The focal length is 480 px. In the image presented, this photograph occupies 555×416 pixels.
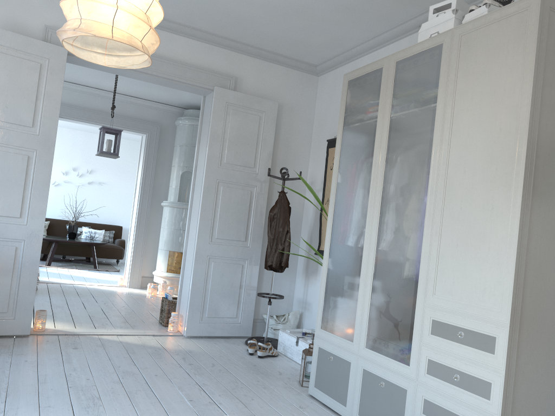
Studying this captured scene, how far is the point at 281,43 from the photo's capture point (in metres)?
4.50

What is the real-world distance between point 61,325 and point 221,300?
146 cm

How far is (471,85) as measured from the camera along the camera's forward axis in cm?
228

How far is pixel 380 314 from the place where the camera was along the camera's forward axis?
5.01 m

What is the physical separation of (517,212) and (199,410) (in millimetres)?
1959

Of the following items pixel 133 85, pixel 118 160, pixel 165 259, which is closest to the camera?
pixel 133 85

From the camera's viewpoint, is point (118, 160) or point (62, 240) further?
point (118, 160)

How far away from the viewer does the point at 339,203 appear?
590 centimetres

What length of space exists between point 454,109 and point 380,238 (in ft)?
9.17

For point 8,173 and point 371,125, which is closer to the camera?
point 8,173

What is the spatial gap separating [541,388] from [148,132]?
6333 mm

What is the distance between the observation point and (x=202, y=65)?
4507 mm

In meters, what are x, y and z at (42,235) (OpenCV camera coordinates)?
(-1.88, 0.15, 3.85)

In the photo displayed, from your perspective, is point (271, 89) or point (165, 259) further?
point (165, 259)

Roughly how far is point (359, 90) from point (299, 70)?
4.76 ft

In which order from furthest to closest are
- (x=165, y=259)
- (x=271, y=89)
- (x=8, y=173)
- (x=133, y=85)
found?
(x=165, y=259)
(x=133, y=85)
(x=271, y=89)
(x=8, y=173)

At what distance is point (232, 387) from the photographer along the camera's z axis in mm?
3177

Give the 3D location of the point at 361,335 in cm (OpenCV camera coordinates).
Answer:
(49, 69, 278)

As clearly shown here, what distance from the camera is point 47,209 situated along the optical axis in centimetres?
1026

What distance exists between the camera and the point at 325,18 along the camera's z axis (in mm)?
3878

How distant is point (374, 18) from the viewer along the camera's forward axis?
3791 mm

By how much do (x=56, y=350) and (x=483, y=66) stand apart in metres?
3.37

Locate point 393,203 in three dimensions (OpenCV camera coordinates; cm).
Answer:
(120, -13, 498)
